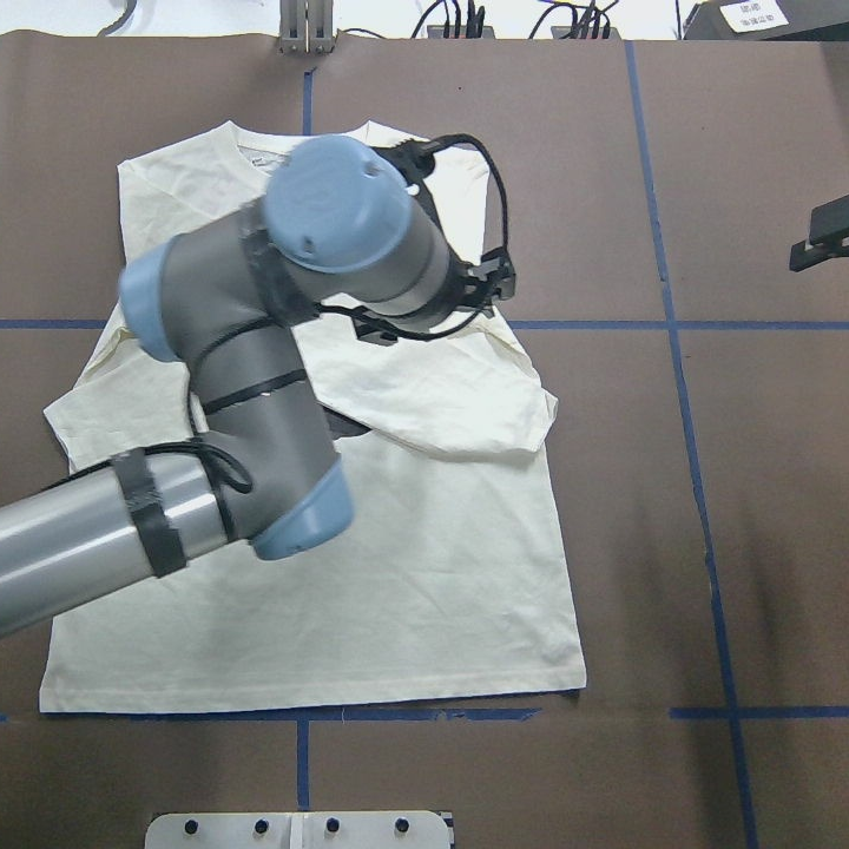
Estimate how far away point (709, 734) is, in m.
0.759
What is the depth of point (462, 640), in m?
0.778
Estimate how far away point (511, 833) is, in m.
0.723
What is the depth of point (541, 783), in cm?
73.7
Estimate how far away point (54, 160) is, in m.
0.975
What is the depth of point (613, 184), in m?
0.973
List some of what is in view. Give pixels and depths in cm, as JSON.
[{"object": "aluminium frame post", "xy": [307, 27], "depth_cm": 99.1}]
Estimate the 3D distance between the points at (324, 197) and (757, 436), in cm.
61.7
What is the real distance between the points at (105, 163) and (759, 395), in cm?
77.8
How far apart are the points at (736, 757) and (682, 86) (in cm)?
77.4
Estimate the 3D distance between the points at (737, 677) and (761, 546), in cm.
13.3
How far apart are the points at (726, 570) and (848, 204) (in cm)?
37.6
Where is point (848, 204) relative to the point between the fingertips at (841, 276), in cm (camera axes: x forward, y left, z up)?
-8.4, 4.8, 3.5
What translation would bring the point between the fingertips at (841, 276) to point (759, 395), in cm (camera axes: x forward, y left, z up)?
21.4, -4.7, -8.8
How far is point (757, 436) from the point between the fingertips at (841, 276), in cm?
24.1
